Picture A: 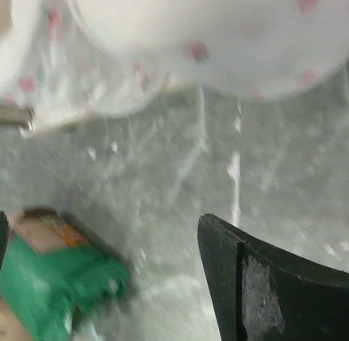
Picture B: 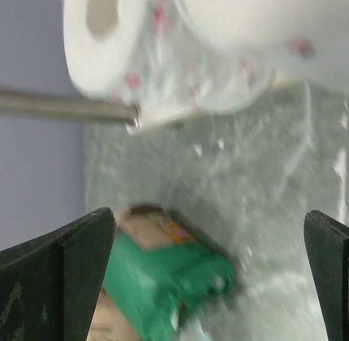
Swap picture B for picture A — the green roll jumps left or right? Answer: left
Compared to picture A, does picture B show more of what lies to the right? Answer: no
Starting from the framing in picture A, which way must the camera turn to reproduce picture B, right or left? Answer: left
